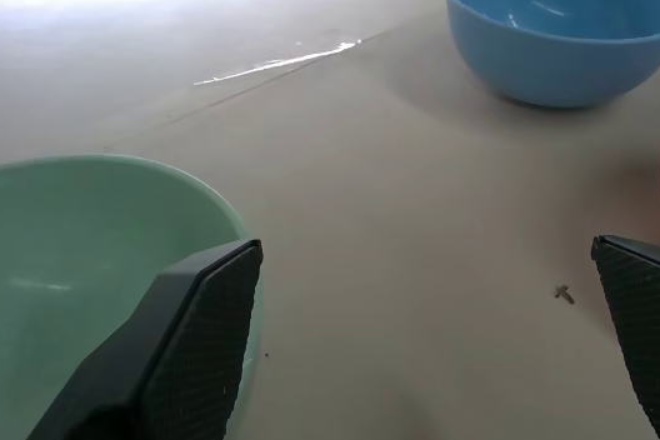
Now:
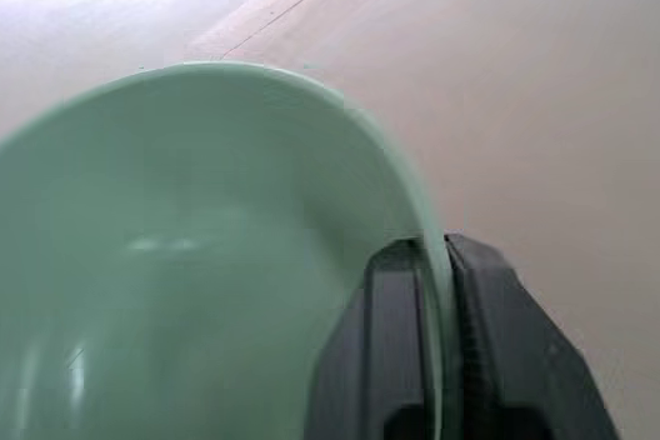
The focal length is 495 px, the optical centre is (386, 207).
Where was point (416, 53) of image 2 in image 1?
[281, 166]
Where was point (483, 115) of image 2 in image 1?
[320, 222]
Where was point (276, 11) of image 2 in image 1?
[174, 115]
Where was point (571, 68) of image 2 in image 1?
[395, 195]
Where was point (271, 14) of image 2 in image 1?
[169, 117]
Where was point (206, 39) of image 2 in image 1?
[105, 127]
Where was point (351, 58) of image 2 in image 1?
[227, 163]
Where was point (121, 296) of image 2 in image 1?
out of view
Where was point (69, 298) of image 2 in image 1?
out of view
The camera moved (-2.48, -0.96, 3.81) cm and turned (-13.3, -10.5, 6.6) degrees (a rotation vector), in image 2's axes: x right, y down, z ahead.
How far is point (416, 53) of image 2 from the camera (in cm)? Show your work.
Same point in image 1: (281, 166)
Lens distortion: small
Corrected for the turn = (281, 166) rotated by (13.3, 10.5, -6.6) degrees = (360, 56)
Shift in x = 360 - 416 = -56 px
Pixels from centre = 360 - 386 = -26 px
Depth = (focal length · move right - pixels from centre · move ahead) / shift = (495 · (-2.48) - (-26) · 3.81) / (-56) = (-1227.6 - (-99.06)) / (-56) = -1128.54 / (-56) = 20.2 cm
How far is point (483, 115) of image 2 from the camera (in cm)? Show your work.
Same point in image 1: (320, 222)
Lens distortion: small
Corrected for the turn = (320, 222) rotated by (13.3, 10.5, -6.6) degrees = (406, 108)
Shift in x = 406 - 483 = -77 px
Pixels from centre = 406 - 386 = 20 px
Depth = (focal length · move right - pixels from centre · move ahead) / shift = (495 · (-2.48) - 20 · 3.81) / (-77) = (-1227.6 - 76.2) / (-77) = -1303.8 / (-77) = 16.9 cm
